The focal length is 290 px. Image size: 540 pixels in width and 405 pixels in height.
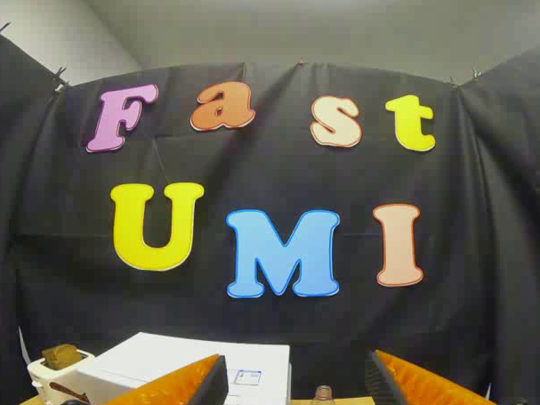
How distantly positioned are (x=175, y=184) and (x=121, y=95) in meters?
0.566

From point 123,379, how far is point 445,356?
94.9 centimetres

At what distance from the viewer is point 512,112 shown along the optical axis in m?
0.717

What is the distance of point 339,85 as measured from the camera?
103.0 centimetres

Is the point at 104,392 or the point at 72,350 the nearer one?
the point at 104,392

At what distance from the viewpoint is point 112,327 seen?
80.8cm

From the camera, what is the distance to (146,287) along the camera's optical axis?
0.851m

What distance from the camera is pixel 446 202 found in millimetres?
867

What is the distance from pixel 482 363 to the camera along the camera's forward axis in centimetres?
64.8

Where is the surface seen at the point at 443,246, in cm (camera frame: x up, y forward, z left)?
(-15.1, 82.2, -58.0)

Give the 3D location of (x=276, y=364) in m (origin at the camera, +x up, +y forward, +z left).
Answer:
(-0.362, 0.485, -0.006)

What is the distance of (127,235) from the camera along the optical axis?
2.927 feet

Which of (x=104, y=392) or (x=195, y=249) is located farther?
(x=195, y=249)

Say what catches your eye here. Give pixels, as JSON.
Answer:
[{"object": "toaster", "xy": [58, 368]}]

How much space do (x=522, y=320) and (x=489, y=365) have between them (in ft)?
0.878

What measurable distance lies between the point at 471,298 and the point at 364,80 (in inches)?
40.54

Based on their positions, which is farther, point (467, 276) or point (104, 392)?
point (467, 276)

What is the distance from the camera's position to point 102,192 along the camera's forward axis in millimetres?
925
